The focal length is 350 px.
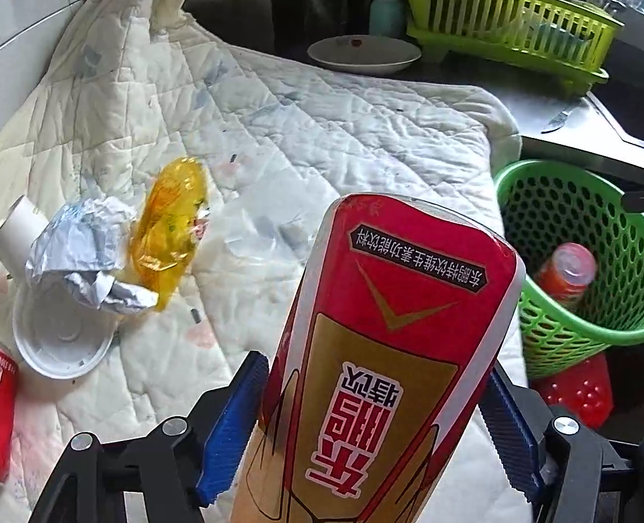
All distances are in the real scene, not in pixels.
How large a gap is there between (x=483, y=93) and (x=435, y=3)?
204 millimetres

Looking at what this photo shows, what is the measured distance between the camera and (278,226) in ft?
0.92

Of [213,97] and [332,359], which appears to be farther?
[213,97]

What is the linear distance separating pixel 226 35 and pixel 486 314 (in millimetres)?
741

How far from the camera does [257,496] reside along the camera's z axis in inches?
3.77

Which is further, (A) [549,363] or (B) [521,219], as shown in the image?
(B) [521,219]

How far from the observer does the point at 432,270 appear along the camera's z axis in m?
0.08

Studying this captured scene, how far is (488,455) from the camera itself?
161mm

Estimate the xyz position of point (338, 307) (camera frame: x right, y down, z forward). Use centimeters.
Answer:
(0.4, 1.1, 8.5)

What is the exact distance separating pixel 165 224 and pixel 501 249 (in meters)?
0.22

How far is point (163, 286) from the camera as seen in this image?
0.24 metres

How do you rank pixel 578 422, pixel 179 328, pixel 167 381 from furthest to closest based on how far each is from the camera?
1. pixel 179 328
2. pixel 167 381
3. pixel 578 422

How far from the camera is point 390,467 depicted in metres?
0.08

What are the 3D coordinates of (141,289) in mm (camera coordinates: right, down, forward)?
(-127, 19, 222)

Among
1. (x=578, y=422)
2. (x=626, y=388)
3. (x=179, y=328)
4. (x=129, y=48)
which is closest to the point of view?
(x=578, y=422)

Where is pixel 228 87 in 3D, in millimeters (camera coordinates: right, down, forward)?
(-132, -231, 418)

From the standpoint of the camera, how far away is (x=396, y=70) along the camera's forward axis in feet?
1.51

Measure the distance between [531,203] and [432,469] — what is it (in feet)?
1.49

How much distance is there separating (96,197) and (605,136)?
0.70 m

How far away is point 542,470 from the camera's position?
5.6 cm

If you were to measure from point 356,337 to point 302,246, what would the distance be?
0.613 feet

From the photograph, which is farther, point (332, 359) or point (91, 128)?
point (91, 128)

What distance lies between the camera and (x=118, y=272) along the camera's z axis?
217mm
